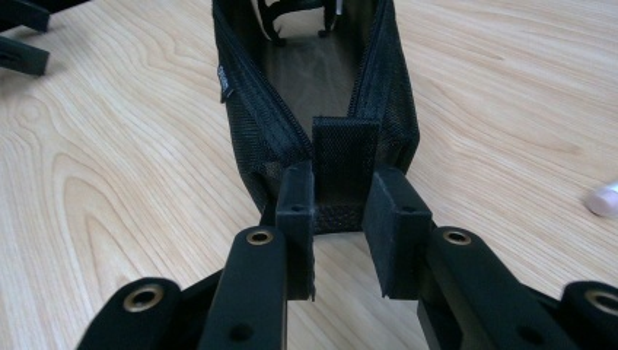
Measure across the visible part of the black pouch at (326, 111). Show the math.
Real size ~ 6.6 cm
Endpoints: (229, 121), (413, 103)
Size in the image = sqrt((413 - 229)**2 + (121 - 103)**2) = 185 px
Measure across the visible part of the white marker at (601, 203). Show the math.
Real size ~ 1.2 cm
Endpoints: (601, 188), (601, 215)
Size in the image = 215 - 188 = 27 px
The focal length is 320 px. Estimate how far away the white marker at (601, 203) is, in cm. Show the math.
Depth = focal length * real size / size in the image = 320 * 1.2 / 27 = 14.2 cm
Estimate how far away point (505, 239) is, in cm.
14.8
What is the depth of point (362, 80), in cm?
11.2
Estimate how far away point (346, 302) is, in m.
0.137
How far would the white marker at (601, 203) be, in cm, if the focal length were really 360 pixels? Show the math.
Depth = focal length * real size / size in the image = 360 * 1.2 / 27 = 16.0 cm
